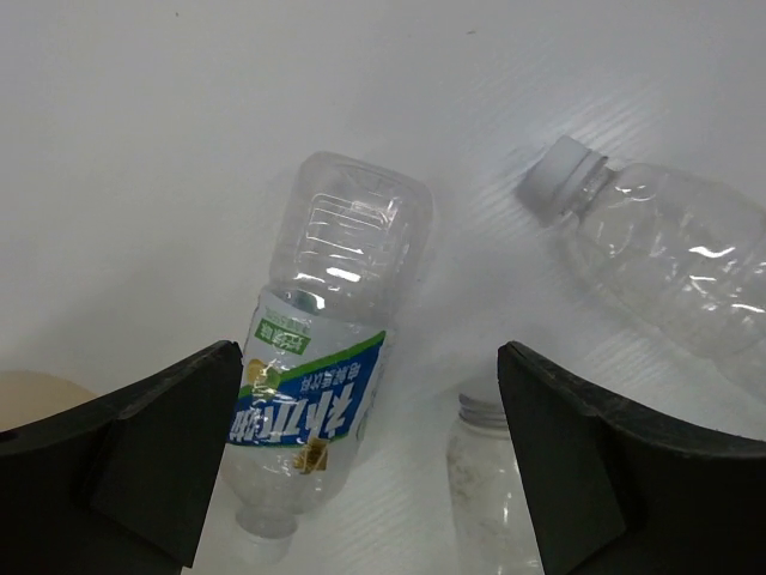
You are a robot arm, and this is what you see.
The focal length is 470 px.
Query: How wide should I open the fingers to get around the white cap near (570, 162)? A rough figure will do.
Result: My estimate is 2 centimeters.
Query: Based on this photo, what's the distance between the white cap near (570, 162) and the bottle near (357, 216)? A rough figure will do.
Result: Estimated: 10 centimeters.
